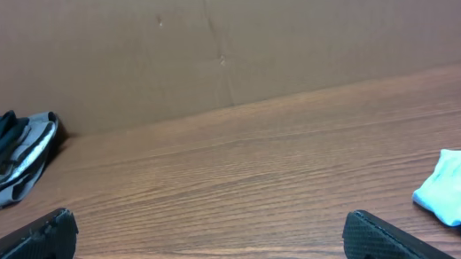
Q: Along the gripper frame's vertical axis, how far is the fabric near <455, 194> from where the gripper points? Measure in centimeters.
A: Shift 11 cm down.
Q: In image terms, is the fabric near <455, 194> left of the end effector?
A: no
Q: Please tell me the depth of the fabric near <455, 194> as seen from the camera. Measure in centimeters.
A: Maybe 27 cm.
